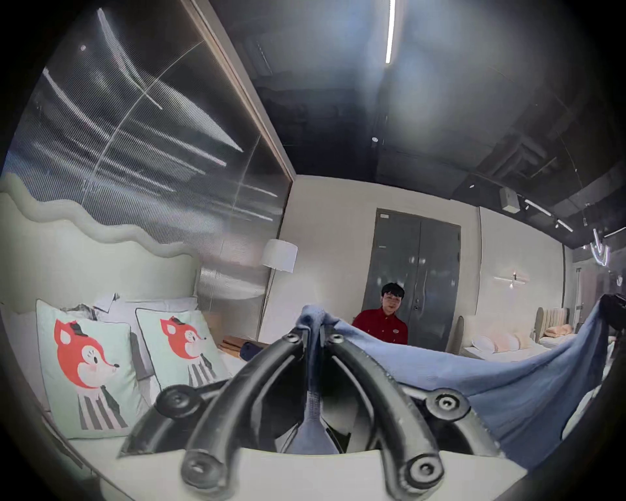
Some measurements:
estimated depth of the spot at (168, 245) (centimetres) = 91
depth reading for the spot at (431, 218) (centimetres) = 247
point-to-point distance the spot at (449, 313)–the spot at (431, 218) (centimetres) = 148
